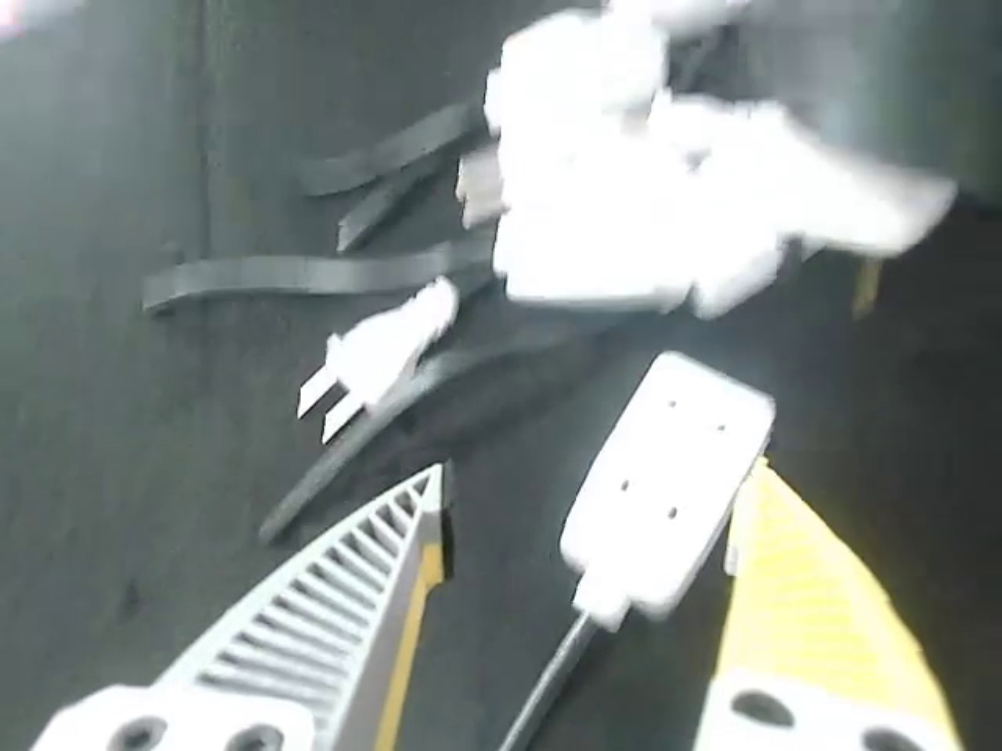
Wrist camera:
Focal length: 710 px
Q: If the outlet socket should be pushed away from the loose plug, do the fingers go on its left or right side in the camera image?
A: left
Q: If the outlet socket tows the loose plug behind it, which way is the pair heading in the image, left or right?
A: right
